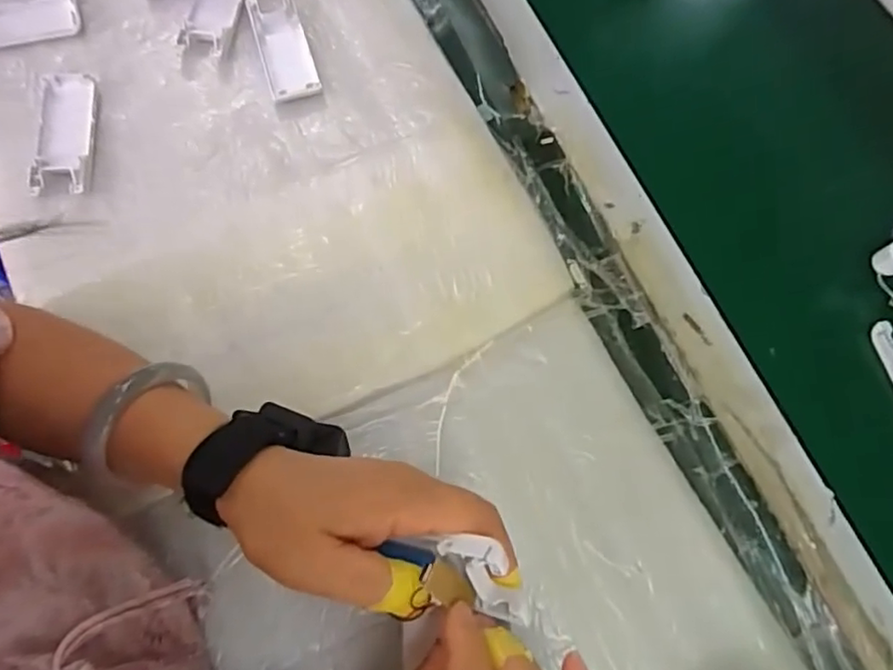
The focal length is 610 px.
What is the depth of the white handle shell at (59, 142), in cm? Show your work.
Edge pixels: (57, 74), (40, 194)
Actual span ≈ 8.8 cm
Apparent span = sqrt((57 - 40)^2 + (194 - 74)^2) = 121 px
Distance = focal length * actual span / apparent span = 610 * 8.8 / 121 = 44.4 cm
